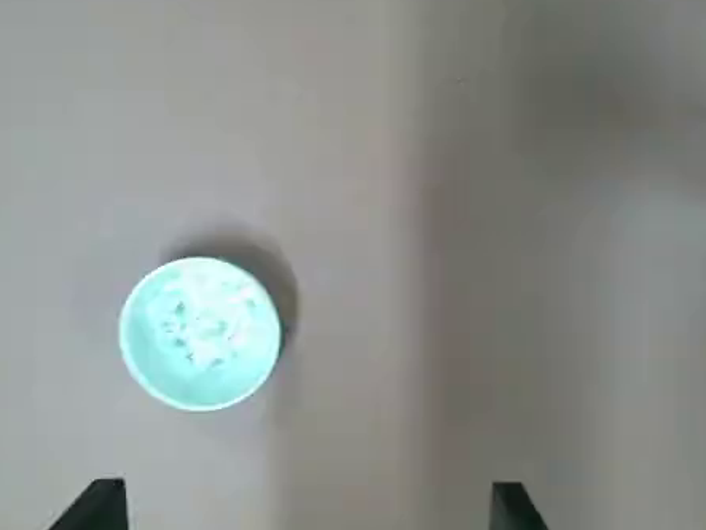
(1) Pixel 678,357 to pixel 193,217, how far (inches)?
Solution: 19.0
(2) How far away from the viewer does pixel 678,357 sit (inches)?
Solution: 23.7
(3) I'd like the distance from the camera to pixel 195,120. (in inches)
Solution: 21.7
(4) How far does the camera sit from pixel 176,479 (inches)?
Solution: 23.4
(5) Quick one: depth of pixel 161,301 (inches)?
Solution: 21.8
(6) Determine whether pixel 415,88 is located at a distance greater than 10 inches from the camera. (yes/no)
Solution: Yes.
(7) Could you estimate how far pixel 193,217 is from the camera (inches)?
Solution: 22.4
